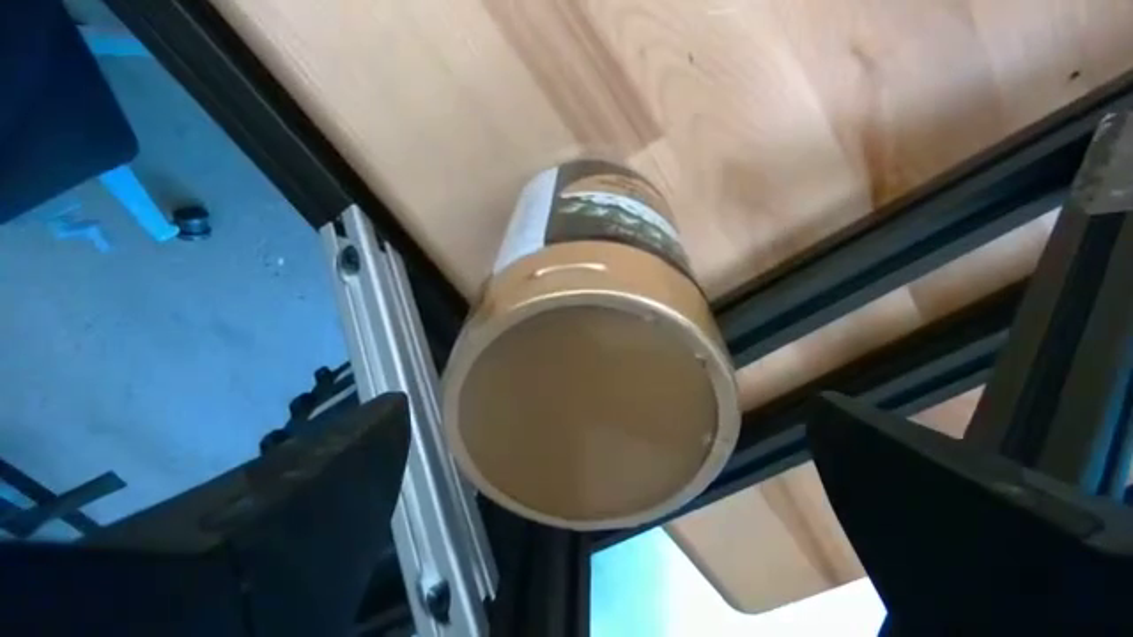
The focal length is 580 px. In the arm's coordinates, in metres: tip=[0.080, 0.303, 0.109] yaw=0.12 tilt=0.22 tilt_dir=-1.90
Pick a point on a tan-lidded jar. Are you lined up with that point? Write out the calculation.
Tan-lidded jar: pixel (592, 407)
Where the gripper would land: (619, 380)
Gap right in the picture ≈ -0.005 m
Gap up in the picture ≈ -0.007 m
Picture right, in the arm's axes = (cos(yaw), sin(yaw)) = (cos(0.12), sin(0.12)) = (0.993, 0.120)
Picture up, in the arm's axes = (-sin(yaw), cos(yaw)) = (-0.120, 0.993)
Move = gap right * picture right + gap up * picture up = -0.005 * (0.993, 0.120) + (-0.007) * (-0.120, 0.993) = (-0.004, -0.008) m
Target = tip + move = (0.080, 0.303) + (-0.004, -0.008) = (0.076, 0.295) m
Distance to move = sqrt((-0.004)^2 + (-0.008)^2) = 0.009 m
Lined up (within 0.02 m)? 0.009 < 0.02, so yes
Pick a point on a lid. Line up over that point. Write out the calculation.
Lid: pixel (588, 445)
Where the gripper would land: (619, 380)
Gap right in the picture ≈ -0.005 m
Gap up in the picture ≈ -0.018 m
Picture right, in the arm's axes = (cos(yaw), sin(yaw)) = (cos(0.12), sin(0.12)) = (0.993, 0.120)
Picture up, in the arm's axes = (-sin(yaw), cos(yaw)) = (-0.120, 0.993)
Move = gap right * picture right + gap up * picture up = -0.005 * (0.993, 0.120) + (-0.018) * (-0.120, 0.993) = (-0.003, -0.018) m
Target = tip + move = (0.080, 0.303) + (-0.003, -0.018) = (0.077, 0.285) m
Distance to move = sqrt((-0.003)^2 + (-0.018)^2) = 0.018 m
Lined up already (within 0.02 m)? 0.018 < 0.02, so yes
